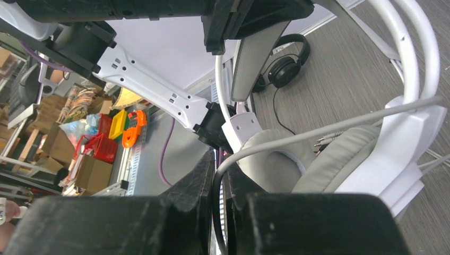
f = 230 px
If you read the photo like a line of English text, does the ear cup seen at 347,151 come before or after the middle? After
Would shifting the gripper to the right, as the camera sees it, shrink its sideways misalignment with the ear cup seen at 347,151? Yes
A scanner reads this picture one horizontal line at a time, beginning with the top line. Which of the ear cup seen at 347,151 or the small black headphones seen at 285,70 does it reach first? The small black headphones
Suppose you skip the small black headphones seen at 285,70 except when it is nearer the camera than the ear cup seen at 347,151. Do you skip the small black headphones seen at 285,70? Yes
